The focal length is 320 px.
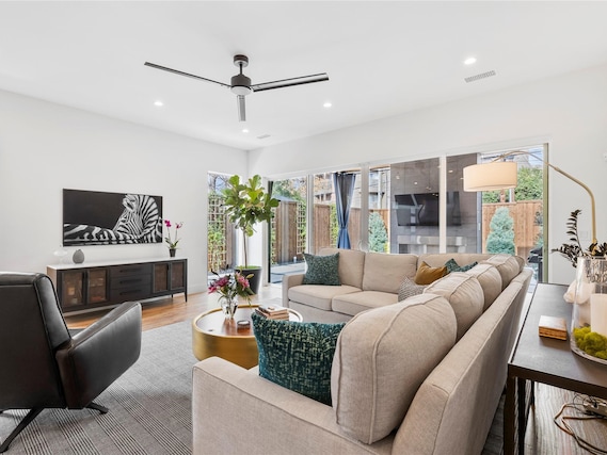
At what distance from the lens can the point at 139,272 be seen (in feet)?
14.8

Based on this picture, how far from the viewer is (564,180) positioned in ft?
11.4

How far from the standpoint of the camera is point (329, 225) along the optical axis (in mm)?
5738

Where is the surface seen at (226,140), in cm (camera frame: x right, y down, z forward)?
(-142, -160, 583)

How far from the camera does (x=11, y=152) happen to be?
3726 mm

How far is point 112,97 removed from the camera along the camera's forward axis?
3.88 meters

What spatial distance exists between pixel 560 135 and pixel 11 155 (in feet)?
20.4

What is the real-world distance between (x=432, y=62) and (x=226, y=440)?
3434 mm

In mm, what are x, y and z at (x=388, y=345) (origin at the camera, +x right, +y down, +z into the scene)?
(214, 300, 827)

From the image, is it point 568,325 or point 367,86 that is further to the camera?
point 367,86

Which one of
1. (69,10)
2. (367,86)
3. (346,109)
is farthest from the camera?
(346,109)

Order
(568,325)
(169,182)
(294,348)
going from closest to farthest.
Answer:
1. (294,348)
2. (568,325)
3. (169,182)

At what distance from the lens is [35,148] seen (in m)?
3.92

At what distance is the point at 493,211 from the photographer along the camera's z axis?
401 centimetres

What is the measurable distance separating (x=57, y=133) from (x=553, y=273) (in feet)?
20.2

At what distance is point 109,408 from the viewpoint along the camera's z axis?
2.03m

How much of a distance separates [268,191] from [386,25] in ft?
14.1

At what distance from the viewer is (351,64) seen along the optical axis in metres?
3.17

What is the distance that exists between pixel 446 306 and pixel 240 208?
15.2ft

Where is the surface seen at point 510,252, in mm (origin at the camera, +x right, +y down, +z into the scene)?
(2415, 288, 3891)

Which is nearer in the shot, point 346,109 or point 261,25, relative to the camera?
point 261,25

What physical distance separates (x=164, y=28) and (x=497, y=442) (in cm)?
359

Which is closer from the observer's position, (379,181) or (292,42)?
(292,42)
